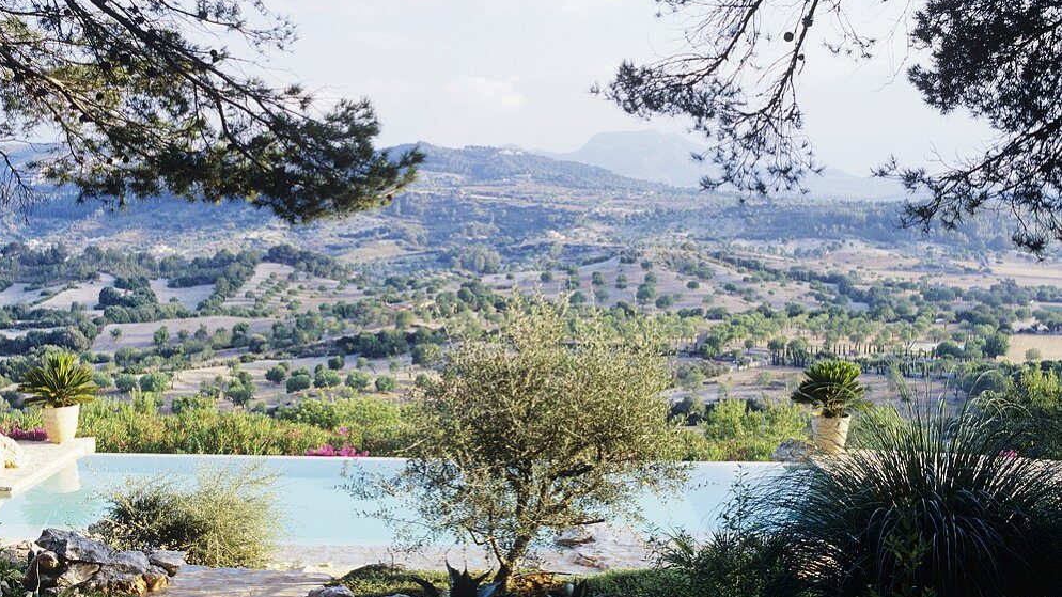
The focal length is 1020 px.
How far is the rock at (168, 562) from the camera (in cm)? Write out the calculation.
Opposite edges: (149, 561), (185, 561)
Actual size ≈ 25.5 cm
Apparent size = 185 − 149 = 36 px
Depth = focal length × actual size ÷ apparent size = 1020 × 25.5 ÷ 36 = 722.5 cm
